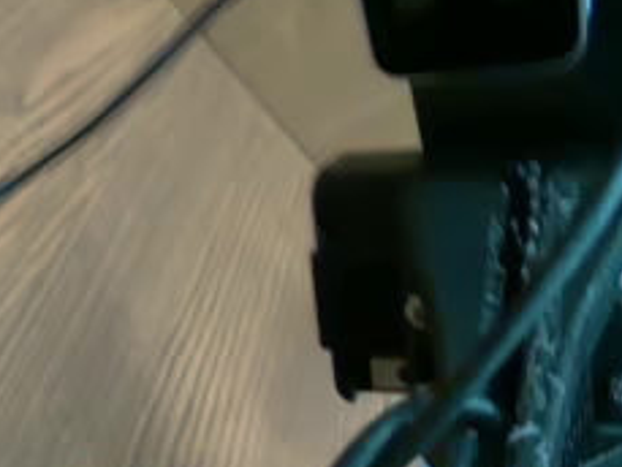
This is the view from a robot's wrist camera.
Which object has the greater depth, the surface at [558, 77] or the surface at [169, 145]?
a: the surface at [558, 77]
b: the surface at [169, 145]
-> b: the surface at [169, 145]
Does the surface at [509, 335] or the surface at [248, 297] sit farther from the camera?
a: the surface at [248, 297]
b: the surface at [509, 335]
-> a: the surface at [248, 297]
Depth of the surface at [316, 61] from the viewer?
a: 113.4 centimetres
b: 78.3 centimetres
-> b: 78.3 centimetres
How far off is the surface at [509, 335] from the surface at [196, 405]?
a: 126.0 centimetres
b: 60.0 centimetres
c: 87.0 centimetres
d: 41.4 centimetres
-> d: 41.4 centimetres
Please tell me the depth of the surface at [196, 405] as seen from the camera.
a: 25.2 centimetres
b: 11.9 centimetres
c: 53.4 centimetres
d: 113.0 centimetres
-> c: 53.4 centimetres
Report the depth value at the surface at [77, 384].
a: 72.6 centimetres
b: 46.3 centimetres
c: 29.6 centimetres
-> b: 46.3 centimetres
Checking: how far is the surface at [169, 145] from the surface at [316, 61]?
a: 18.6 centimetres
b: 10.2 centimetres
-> a: 18.6 centimetres
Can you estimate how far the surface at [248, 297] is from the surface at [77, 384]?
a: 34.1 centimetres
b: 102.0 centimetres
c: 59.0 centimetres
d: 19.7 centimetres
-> d: 19.7 centimetres
